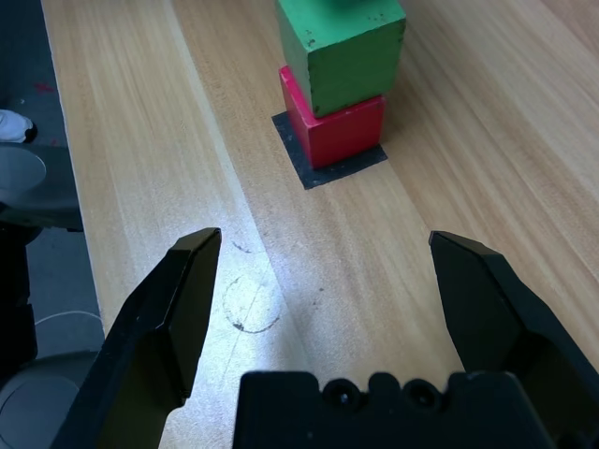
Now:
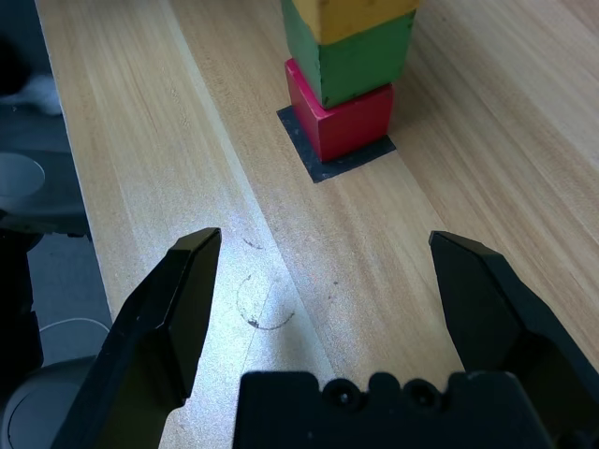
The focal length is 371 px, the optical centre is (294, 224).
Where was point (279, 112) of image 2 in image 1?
[274, 118]
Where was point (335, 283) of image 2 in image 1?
[321, 290]
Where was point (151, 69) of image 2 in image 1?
[150, 71]
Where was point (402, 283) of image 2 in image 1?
[387, 292]
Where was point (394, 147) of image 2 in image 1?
[385, 156]
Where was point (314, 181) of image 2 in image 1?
[305, 188]
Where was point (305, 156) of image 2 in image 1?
[297, 162]
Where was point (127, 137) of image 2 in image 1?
[124, 137]
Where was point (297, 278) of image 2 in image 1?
[283, 283]
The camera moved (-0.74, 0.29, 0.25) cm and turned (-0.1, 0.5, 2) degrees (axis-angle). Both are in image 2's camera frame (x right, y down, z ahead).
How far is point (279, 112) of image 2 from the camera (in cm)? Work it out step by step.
In image 1: (274, 118)
Lens distortion: small
Without the rotation = (274, 118) rotated by (0.1, -0.5, -2) degrees = (267, 118)
Disparity in x = 267 - 279 = -12 px
Pixels from centre = 267 - 294 = -27 px
Depth = (focal length × move right - pixels from centre × move ahead) / disparity = (371 × (-0.74) - (-27) × 0.25) / (-12) = (-274.54 - (-6.75)) / (-12) = -267.79 / (-12) = 22.3 cm
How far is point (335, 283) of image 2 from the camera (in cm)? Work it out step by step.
In image 1: (321, 290)
Lens distortion: small
Without the rotation = (321, 290) rotated by (0.1, -0.5, -2) degrees = (320, 288)
Disparity in x = 320 - 335 = -15 px
Pixels from centre = 320 - 294 = 26 px
Depth = (focal length × move right - pixels from centre × move ahead) / disparity = (371 × (-0.74) - 26 × 0.25) / (-15) = (-274.54 - 6.5) / (-15) = -281.04 / (-15) = 18.7 cm
